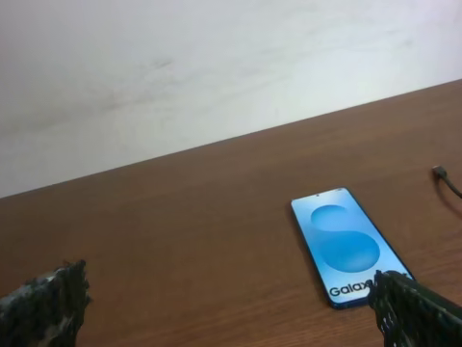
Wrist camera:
- left or right from the gripper to the phone: Right
- forward gap from fingertips along the tool axis to the phone: 17.3 cm
